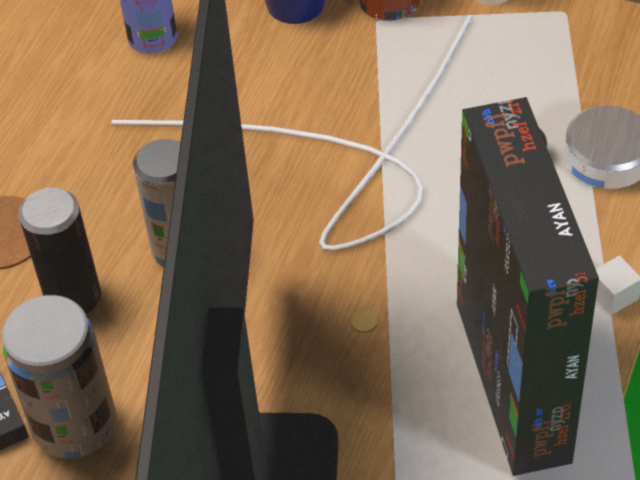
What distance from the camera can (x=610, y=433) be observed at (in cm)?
141.1

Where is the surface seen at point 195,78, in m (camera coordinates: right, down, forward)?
(-0.086, -0.111, 1.127)

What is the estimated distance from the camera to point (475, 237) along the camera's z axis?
1.344 metres

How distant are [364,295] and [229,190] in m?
0.264

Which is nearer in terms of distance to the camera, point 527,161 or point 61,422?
point 527,161

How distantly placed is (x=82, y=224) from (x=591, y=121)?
1.659 ft

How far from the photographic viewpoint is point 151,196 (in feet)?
4.784

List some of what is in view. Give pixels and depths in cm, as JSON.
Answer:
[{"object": "can", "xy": [60, 246], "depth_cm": 142.8}, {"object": "jar", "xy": [59, 376], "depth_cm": 132.1}]

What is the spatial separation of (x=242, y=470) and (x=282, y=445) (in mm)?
170

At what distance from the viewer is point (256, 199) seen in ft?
5.228

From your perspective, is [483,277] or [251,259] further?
[251,259]

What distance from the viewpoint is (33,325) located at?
1330 mm

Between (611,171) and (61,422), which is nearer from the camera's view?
(61,422)

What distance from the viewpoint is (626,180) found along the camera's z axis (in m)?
1.566

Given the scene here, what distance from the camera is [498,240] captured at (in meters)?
1.253

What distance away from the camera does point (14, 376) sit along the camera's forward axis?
52.57 inches

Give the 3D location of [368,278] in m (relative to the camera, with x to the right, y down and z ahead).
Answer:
(0.045, 0.036, 1.527)

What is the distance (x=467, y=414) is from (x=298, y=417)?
0.148m
